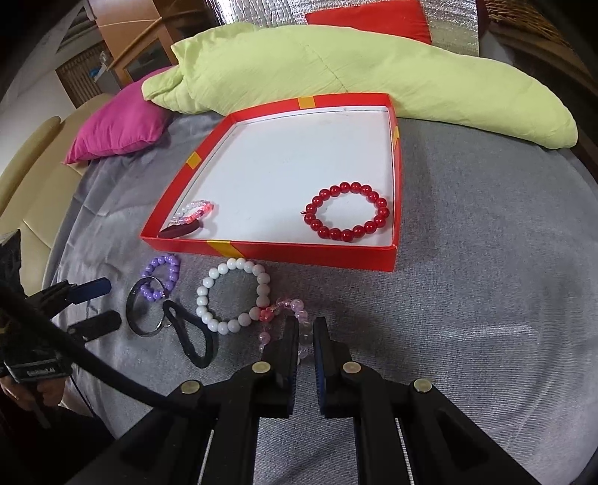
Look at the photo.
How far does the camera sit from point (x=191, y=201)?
254 millimeters

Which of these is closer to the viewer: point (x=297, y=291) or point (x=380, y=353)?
point (x=380, y=353)

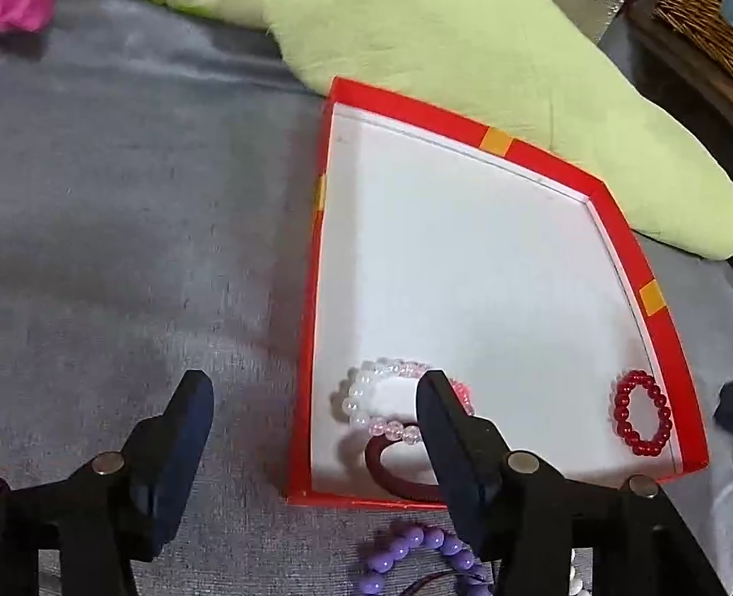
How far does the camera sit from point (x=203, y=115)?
256 millimeters

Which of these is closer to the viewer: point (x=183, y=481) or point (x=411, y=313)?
point (x=183, y=481)

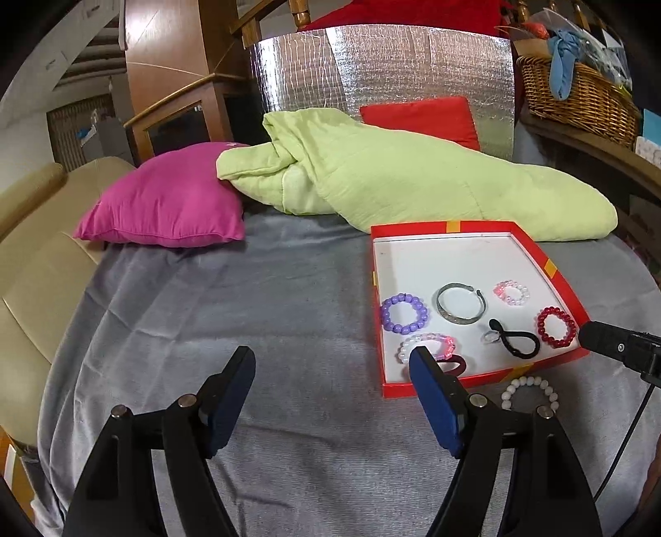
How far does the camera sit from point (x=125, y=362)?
280 millimeters

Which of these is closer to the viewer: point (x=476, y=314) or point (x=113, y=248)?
point (x=476, y=314)

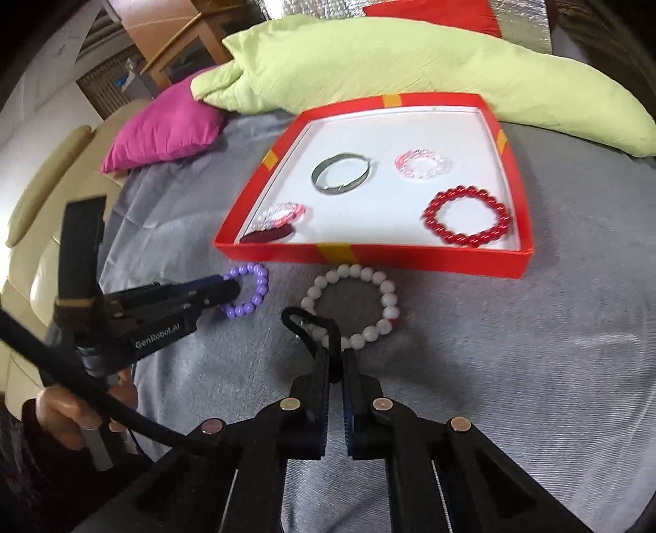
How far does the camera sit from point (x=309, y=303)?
175 millimeters

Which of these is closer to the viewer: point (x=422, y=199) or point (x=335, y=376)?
point (x=335, y=376)

